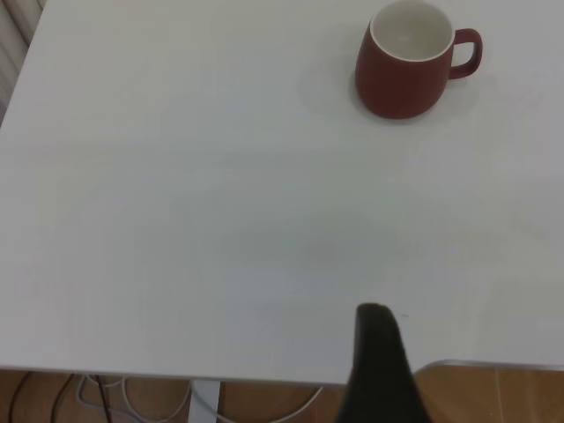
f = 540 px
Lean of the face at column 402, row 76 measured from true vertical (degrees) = 3
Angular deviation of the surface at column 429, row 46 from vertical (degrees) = 31
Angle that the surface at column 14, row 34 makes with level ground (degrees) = 85
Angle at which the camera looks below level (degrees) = 64
